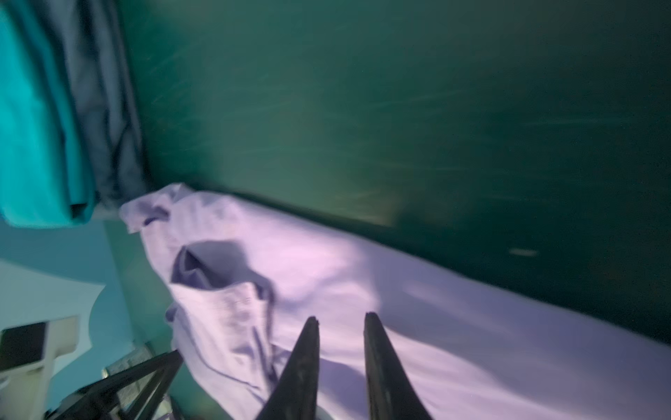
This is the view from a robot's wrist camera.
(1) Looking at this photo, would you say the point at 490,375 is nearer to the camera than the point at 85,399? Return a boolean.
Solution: True
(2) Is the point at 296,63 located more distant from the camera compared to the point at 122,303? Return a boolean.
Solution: False
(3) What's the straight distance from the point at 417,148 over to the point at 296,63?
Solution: 69 millimeters.
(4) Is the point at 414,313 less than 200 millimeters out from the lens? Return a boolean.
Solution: True
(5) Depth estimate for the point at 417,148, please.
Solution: 89 millimeters.
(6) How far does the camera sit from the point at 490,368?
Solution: 86 millimeters.
